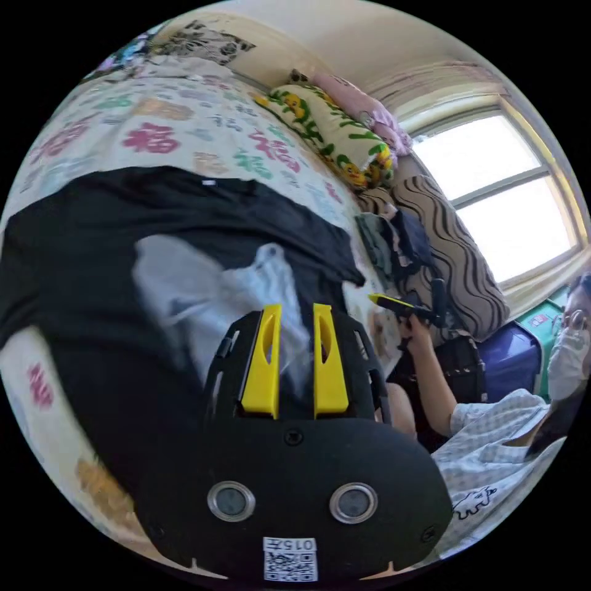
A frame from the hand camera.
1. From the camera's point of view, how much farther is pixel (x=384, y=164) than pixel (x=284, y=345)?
The front-to-back separation from pixel (x=284, y=345) back to pixel (x=384, y=164) is 57.2 centimetres.
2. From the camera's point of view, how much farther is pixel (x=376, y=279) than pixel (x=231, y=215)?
The front-to-back separation from pixel (x=231, y=215) back to pixel (x=376, y=279) is 47.8 centimetres.
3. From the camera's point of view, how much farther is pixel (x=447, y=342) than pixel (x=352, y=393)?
The front-to-back separation from pixel (x=352, y=393) back to pixel (x=447, y=342) is 81.4 centimetres.
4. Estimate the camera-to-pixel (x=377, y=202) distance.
Looking through the camera, pixel (x=377, y=202) is about 100.0 centimetres away.
